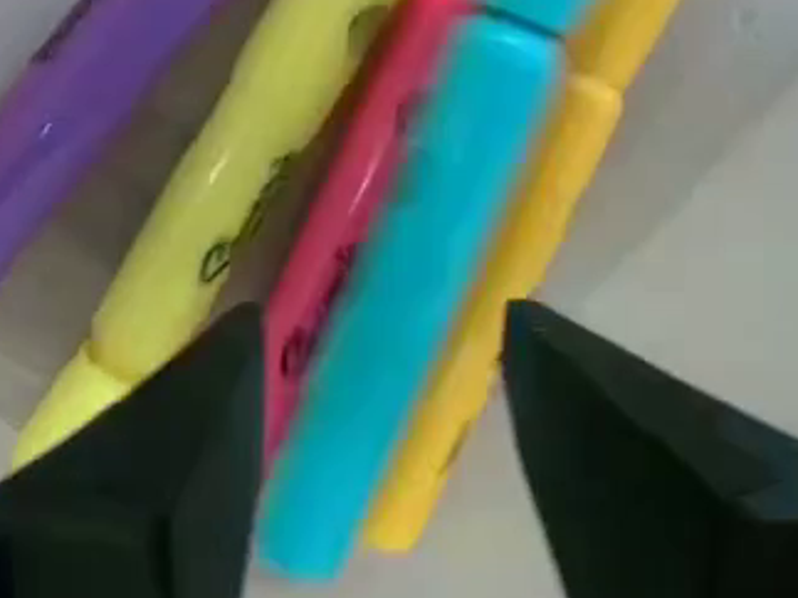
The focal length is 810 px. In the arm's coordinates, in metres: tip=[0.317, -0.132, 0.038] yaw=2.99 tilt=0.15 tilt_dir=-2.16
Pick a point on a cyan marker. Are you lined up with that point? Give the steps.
Cyan marker: pixel (453, 161)
Where the gripper would land: (385, 306)
Error right in the image ~ 0.010 m
Error up in the image ~ 0.022 m
Image right, in the arm's axes = (cos(yaw), sin(yaw)) = (cos(2.99), sin(2.99)) = (-0.989, 0.151)
Image up, in the arm's axes = (-sin(yaw), cos(yaw)) = (-0.151, -0.989)
Move = error right * image right + error up * image up = 0.010 * (-0.989, 0.151) + 0.022 * (-0.151, -0.989) = (-0.013, -0.020) m
New position = tip + move = (0.317, -0.132) + (-0.013, -0.020) = (0.304, -0.152) m
Distance to move = sqrt((-0.013)**2 + (-0.020)**2) = 0.024 m
Lined up (within 0.02 m)? 0.024 >= 0.02, so no
